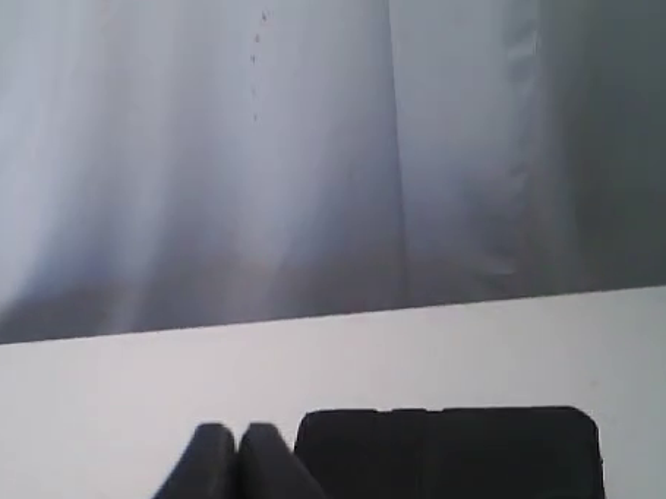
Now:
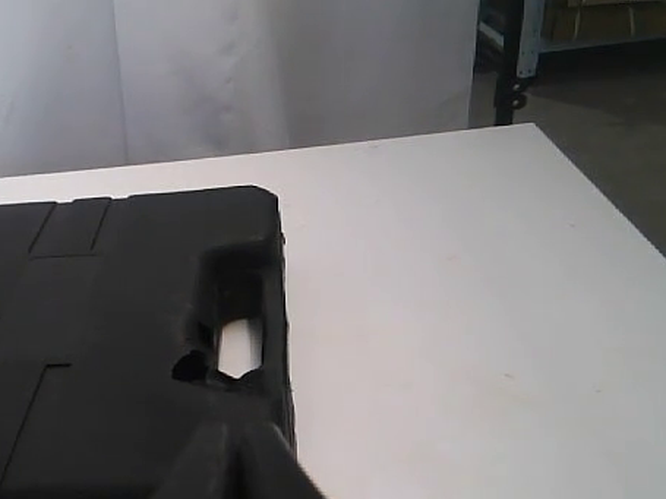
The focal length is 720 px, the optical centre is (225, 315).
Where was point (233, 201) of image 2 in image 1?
[551, 433]
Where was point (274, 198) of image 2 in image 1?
[592, 426]
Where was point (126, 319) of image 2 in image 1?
out of view
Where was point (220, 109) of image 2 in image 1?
[506, 222]
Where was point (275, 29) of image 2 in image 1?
[571, 146]
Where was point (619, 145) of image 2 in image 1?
out of view
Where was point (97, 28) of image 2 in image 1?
[385, 163]
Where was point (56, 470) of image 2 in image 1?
out of view
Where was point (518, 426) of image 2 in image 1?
out of view
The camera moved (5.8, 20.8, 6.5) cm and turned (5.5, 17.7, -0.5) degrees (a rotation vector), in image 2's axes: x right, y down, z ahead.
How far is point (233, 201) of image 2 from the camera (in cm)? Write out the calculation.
Same point in image 1: (551, 433)
Lens distortion: small
Corrected for the turn = (551, 433) rotated by (-5.5, -17.7, 0.5) degrees = (311, 494)
Parallax in y = 494 - 201 = 293 px
Pixels from centre = 494 - 315 = 179 px
Depth = (focal length * move down - pixels from centre * move ahead) / parallax = (720 * 20.8 - 179 * 6.5) / 293 = (14976 - 1163.5) / 293 = 13812.5 / 293 = 47.1 cm
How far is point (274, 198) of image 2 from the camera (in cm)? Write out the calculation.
Same point in image 1: (592, 426)
Lens distortion: small
Corrected for the turn = (592, 426) rotated by (-5.5, -17.7, 0.5) degrees = (346, 486)
Parallax in y = 486 - 198 = 288 px
Pixels from centre = 486 - 315 = 171 px
Depth = (focal length * move down - pixels from centre * move ahead) / parallax = (720 * 20.8 - 171 * 6.5) / 288 = (14976 - 1111.5) / 288 = 13864.5 / 288 = 48.1 cm
